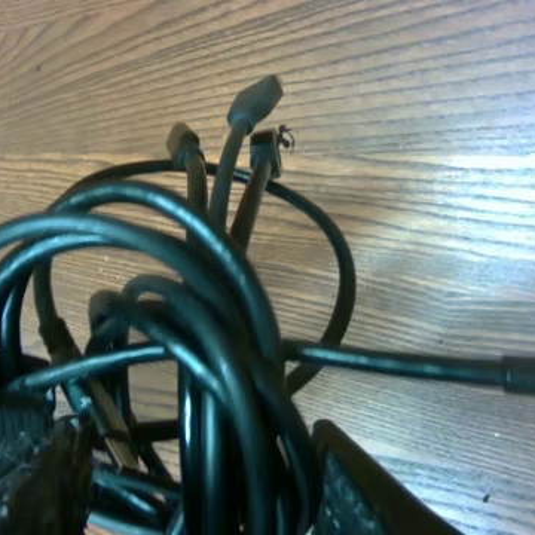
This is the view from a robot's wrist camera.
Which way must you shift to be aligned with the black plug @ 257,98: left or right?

Right

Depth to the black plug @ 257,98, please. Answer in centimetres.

Roughly 15.8 cm

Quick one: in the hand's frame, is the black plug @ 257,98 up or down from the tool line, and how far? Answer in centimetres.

5.5 cm up

